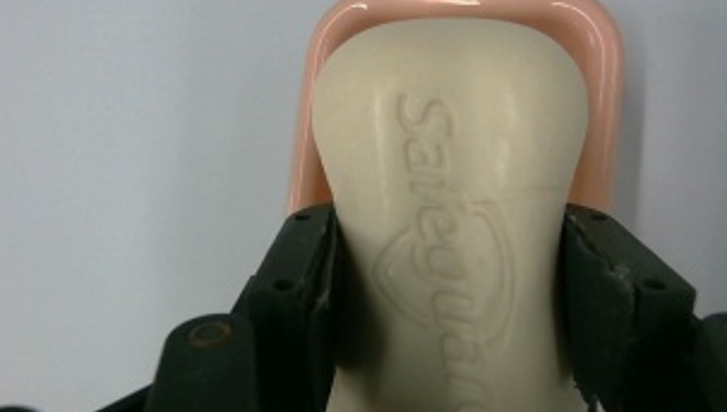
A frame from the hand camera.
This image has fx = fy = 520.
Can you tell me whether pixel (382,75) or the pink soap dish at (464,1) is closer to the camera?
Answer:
pixel (382,75)
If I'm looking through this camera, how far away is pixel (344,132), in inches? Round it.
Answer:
about 3 in
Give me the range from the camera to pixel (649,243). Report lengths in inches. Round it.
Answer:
about 6 in
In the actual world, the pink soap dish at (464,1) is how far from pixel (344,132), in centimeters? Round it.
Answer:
about 7 cm
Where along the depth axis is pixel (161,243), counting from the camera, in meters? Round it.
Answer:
about 0.22 m
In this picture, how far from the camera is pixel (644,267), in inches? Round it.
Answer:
about 3 in
